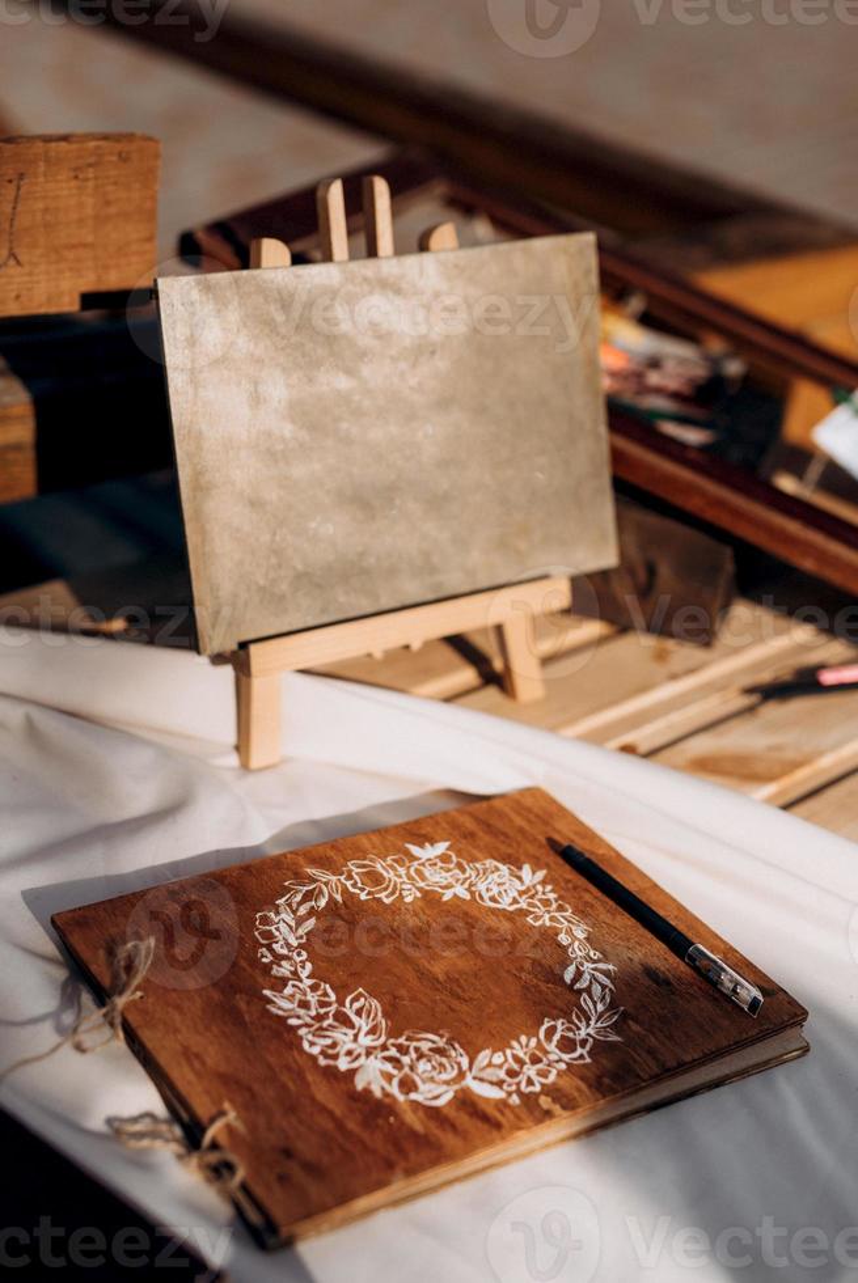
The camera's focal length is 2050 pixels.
Where along the depth axis is the knotted string near (177, 1144), counting from the camera? Answer: Around 0.761 meters
Tell me the distance from the camera to the small tabletop easel near (397, 622). Answer: Around 1.018 meters
Work out how far the black pencil near (664, 930) is from the camera's viewpoint. Answer: Around 0.877 meters
how far is it the knotted string near (177, 1144) to the dark wood book cover near (415, 1004) Answer: Around 0.117 meters
Determine the distance from the small tabletop easel near (397, 622) to the black pencil near (664, 930). Answer: Around 0.226 meters
What's the difference between how far the spot at pixel (265, 286) is and how far the dark wood book cover near (415, 1004) is from the camera? Answer: Around 0.125 meters
